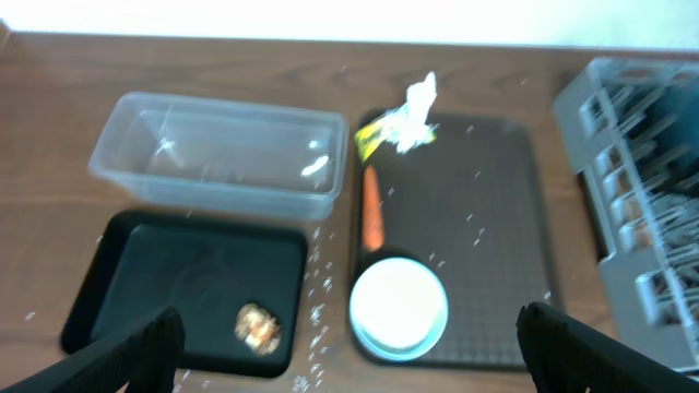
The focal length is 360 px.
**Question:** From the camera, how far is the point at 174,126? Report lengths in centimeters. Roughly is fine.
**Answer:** About 54 centimeters.

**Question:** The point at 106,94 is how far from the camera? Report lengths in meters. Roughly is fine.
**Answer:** About 0.61 meters.

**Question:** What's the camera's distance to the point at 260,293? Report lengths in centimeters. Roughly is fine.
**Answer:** About 48 centimeters.

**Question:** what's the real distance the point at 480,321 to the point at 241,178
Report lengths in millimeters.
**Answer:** About 404 millimeters.

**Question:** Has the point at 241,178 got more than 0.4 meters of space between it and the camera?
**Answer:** Yep.

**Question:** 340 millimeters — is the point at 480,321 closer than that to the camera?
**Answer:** Nope.

